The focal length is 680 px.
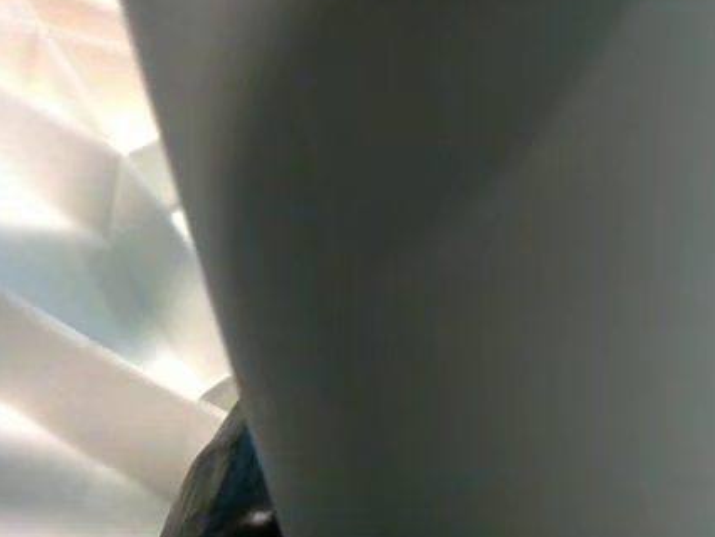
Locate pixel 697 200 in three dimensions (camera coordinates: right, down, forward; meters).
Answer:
(0.024, -0.005, 0.045)

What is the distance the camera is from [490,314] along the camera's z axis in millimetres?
48

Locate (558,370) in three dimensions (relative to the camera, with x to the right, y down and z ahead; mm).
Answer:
(15, 7, 49)

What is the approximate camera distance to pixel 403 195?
1.80 inches

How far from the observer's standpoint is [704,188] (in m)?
0.04

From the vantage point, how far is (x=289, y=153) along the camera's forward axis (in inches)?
1.87

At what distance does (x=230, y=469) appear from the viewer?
2.61 inches

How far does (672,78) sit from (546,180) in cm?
1.0

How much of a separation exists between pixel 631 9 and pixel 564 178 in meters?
0.01

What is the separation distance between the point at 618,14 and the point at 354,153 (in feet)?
0.06

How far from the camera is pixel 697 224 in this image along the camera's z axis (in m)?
0.04

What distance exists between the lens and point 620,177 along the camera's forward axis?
4.3 centimetres

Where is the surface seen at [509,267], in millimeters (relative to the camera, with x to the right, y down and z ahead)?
(11, 0, 46)

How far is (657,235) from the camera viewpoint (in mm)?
45

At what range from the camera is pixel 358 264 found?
0.05 meters
